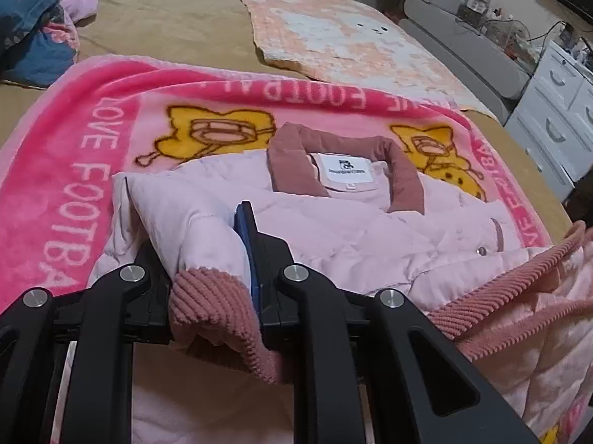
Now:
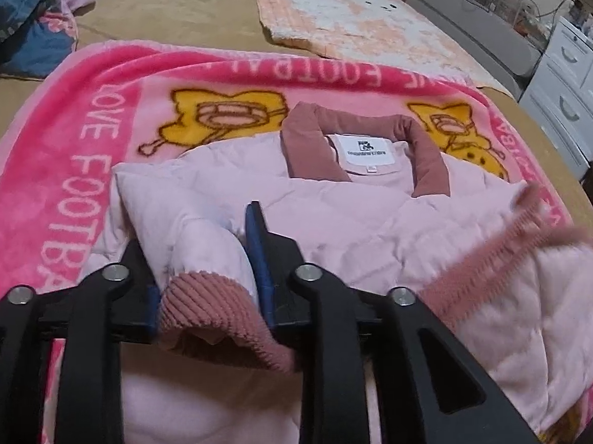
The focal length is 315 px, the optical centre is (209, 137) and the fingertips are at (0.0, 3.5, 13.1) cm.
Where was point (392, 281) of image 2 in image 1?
[368, 287]
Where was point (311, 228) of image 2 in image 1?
[290, 236]
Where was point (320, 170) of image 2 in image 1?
[301, 185]
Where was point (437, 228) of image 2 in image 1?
[407, 241]
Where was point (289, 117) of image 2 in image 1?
[276, 136]
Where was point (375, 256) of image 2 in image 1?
[348, 265]
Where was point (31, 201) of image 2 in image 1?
[34, 203]
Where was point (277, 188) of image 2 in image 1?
[261, 199]
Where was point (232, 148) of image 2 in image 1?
[221, 163]
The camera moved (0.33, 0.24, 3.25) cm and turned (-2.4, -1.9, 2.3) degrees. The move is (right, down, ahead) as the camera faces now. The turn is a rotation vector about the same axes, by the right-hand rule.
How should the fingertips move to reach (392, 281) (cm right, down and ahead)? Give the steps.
In image 1: (368, 287)
Lens distortion: too large to triangulate
Estimated depth ~ 17.7 cm
Right of the camera ~ 12.8 cm
Down from the camera ~ 10.1 cm
From the fingertips = (right, down, depth) - fingertips = (12.8, 10.1, 17.7) - (0.0, 3.5, 13.1) = (12.8, 6.6, 4.6) cm
Would closing now pinch that exact spot? no
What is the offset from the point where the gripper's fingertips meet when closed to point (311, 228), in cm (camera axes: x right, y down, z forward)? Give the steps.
In image 1: (290, 236)
Lens distortion: small
Without the rotation = (290, 236) rotated by (2.4, 1.9, -2.3) degrees = (304, 219)
Shift in y = 219 - 228 = -9 px, too small to triangulate
Estimated depth ~ 22.0 cm
Right of the camera ~ 7.6 cm
Down from the camera ~ 6.8 cm
From the fingertips = (right, down, depth) - fingertips = (7.6, 6.8, 22.0) - (0.0, 3.5, 13.1) = (7.6, 3.3, 8.9) cm
Would closing now pinch that exact spot? no
